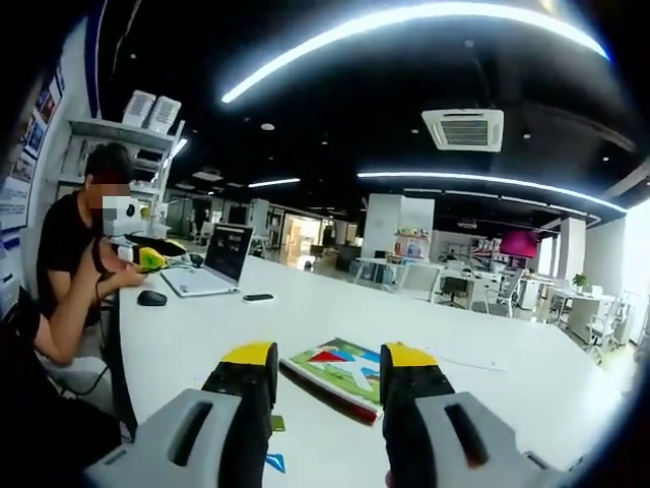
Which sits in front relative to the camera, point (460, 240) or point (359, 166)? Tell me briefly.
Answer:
Point (359, 166).
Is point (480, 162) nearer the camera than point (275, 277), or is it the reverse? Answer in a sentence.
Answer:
Point (275, 277) is closer.
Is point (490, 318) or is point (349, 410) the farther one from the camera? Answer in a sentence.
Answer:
Point (490, 318) is further away.
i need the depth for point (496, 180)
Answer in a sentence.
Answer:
It's roughly 2.83 m from the lens.
